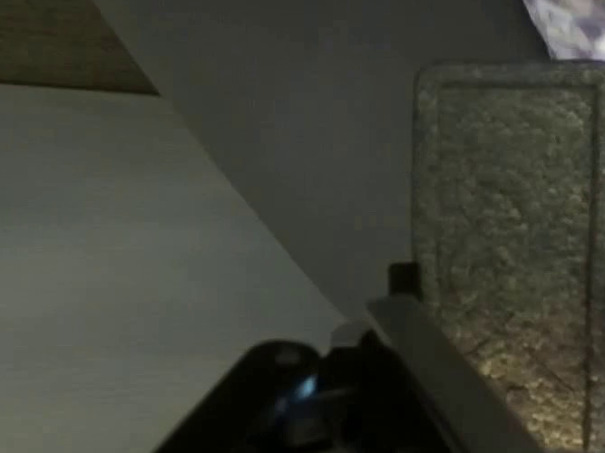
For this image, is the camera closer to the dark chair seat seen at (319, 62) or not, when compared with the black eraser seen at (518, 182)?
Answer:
No.
